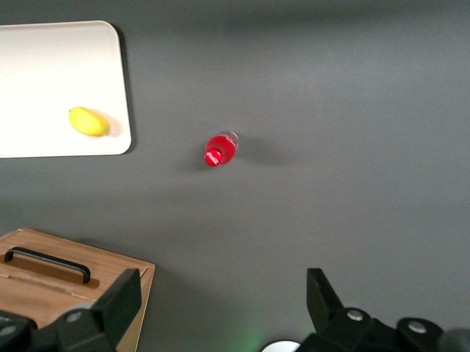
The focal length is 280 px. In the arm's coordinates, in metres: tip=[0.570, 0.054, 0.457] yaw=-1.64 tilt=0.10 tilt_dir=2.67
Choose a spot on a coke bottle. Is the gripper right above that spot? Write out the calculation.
Coke bottle: at (221, 150)
Where the gripper would land: (243, 152)
Error right in the picture ≈ -0.029 m
Error up in the picture ≈ 0.028 m
Picture right, in the arm's axes = (cos(yaw), sin(yaw)) = (cos(-1.64), sin(-1.64)) = (-0.069, -0.998)
Picture up, in the arm's axes = (-sin(yaw), cos(yaw)) = (0.998, -0.069)
Move = error right × picture right + error up × picture up = -0.029 × (-0.069, -0.998) + 0.028 × (0.998, -0.069) = (0.030, 0.027) m
Target = tip + move = (0.570, 0.054) + (0.030, 0.027) = (0.600, 0.081) m
Length of the move = √(0.030² + 0.027²) = 0.040 m
Lined up (within 0.02 m)? 0.040 ≥ 0.02, so no
